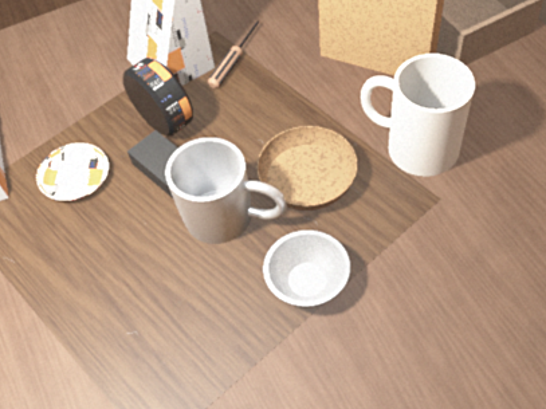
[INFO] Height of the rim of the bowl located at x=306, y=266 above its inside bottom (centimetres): 2.5
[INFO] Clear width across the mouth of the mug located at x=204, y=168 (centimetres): 6.8
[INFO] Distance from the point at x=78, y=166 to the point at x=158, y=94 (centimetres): 13.1
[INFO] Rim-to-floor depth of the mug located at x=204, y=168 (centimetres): 7.9
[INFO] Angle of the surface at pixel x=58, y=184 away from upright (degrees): 89
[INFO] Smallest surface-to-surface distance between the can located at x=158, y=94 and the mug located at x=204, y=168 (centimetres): 6.6
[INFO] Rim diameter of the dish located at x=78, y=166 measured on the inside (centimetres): 7.5
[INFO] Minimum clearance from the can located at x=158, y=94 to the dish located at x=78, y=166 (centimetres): 6.3
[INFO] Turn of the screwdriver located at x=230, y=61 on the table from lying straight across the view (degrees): 63
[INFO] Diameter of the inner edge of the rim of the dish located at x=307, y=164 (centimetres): 10.4
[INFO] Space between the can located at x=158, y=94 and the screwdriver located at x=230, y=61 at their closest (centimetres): 5.3
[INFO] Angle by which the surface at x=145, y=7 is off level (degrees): 69
